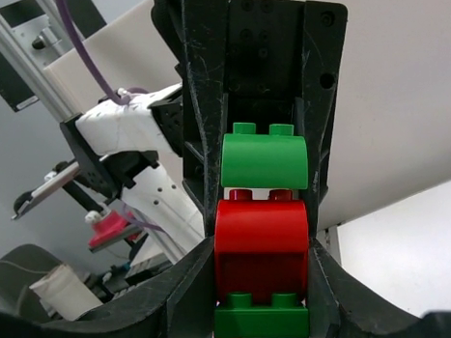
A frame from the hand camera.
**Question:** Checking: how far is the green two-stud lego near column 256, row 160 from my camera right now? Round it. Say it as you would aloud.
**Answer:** Fourteen centimetres

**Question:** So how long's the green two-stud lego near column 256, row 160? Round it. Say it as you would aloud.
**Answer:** Three centimetres

